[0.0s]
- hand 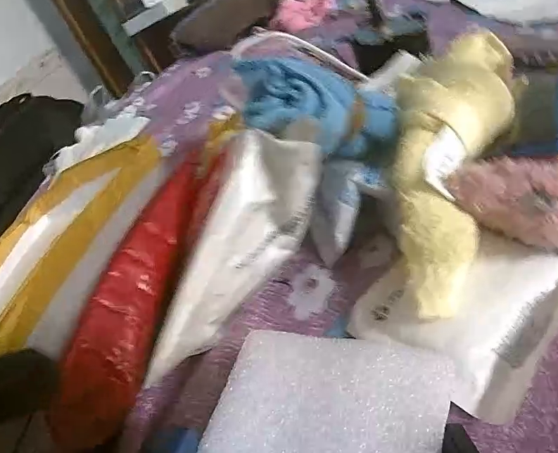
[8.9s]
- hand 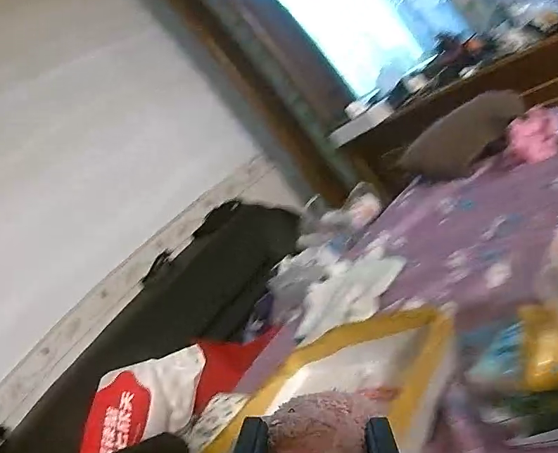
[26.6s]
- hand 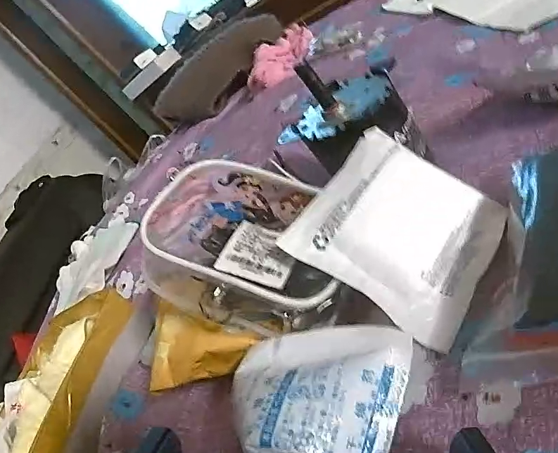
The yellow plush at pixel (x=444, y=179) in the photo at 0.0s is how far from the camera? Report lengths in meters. About 0.154 m.
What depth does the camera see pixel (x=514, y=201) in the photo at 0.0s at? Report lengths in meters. About 0.133 m.
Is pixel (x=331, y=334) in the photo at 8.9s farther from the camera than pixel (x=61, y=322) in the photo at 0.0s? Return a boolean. True
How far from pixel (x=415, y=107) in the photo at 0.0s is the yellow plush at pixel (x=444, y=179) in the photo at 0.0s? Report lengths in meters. About 0.037 m.
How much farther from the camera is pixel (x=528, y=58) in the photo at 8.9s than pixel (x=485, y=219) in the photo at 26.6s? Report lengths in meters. 0.829 m.
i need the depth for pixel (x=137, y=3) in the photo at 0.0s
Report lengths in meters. About 1.355 m.
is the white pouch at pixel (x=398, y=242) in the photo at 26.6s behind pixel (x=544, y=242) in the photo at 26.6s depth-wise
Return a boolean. True
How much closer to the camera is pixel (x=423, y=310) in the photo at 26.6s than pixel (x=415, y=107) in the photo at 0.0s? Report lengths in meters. 0.023 m.
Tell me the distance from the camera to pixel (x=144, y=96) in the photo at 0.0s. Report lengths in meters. About 0.591 m.
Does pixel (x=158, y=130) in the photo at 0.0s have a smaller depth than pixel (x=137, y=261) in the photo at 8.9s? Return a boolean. True
